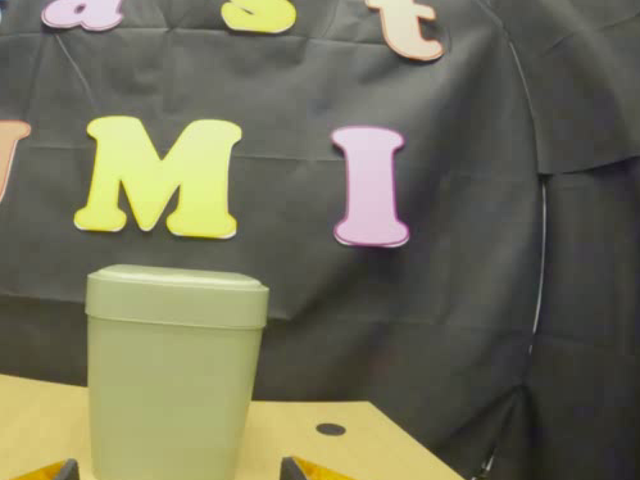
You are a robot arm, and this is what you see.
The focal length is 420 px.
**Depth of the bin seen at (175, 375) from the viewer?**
Roughly 38.7 centimetres.

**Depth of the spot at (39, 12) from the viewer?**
Roughly 75.1 centimetres.

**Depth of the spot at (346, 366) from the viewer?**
Roughly 86.6 centimetres.

